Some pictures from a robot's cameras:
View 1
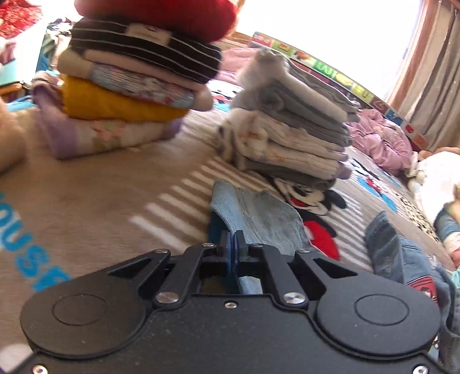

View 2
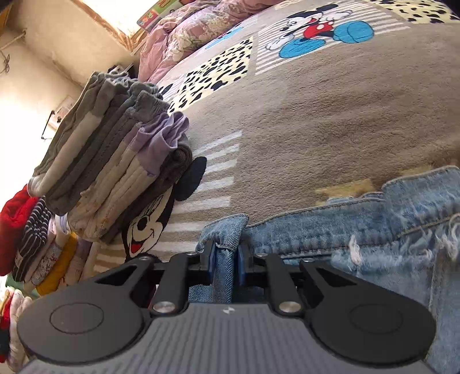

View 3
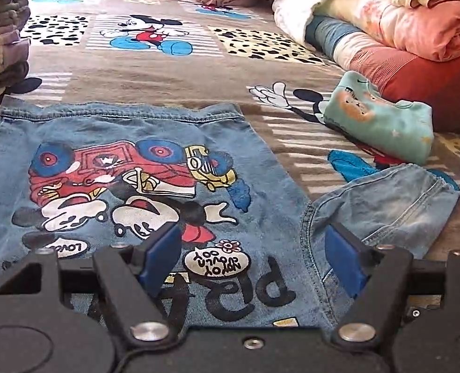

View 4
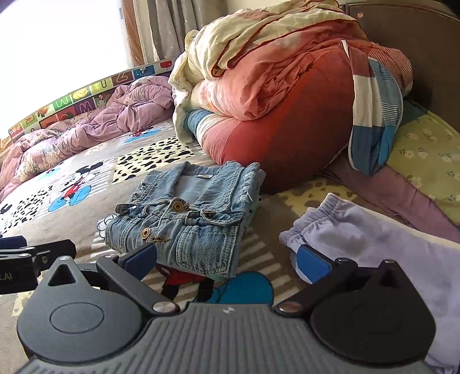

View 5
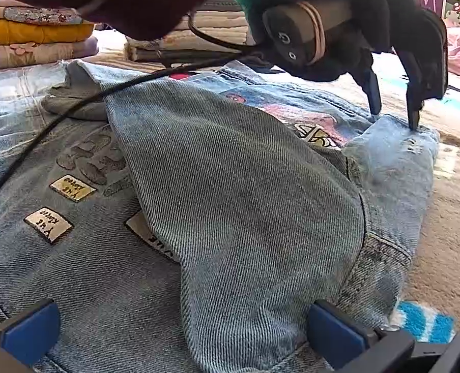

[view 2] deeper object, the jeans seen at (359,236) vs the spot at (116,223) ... spot at (116,223)
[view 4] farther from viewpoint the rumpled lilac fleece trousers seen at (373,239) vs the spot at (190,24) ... spot at (190,24)
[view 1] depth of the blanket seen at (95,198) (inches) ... 6.9
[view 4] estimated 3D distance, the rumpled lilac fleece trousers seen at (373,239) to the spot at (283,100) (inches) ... 10.7
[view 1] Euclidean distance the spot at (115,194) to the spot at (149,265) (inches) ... 5.6
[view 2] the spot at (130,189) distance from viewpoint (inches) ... 10.5
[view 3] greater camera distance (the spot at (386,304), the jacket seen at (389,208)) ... jacket seen at (389,208)
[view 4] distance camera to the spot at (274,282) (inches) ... 9.4
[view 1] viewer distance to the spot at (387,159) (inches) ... 41.7
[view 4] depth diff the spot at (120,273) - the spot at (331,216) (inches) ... -6.1
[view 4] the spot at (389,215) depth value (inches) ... 11.1
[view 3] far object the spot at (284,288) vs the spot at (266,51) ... spot at (266,51)
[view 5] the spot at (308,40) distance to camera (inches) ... 8.2
